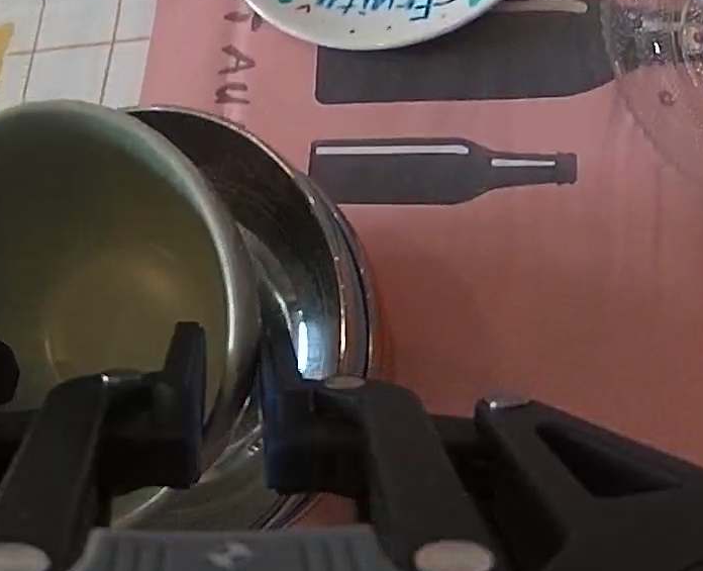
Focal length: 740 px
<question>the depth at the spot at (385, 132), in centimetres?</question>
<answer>27.7 centimetres.</answer>
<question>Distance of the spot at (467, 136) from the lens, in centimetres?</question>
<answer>26.8 centimetres.</answer>
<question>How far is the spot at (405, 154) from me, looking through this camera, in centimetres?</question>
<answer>27.3 centimetres.</answer>
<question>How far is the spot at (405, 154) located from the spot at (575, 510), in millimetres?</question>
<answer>215 millimetres.</answer>
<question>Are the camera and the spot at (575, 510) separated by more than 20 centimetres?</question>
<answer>No.</answer>
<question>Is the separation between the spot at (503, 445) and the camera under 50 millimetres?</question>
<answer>No.</answer>
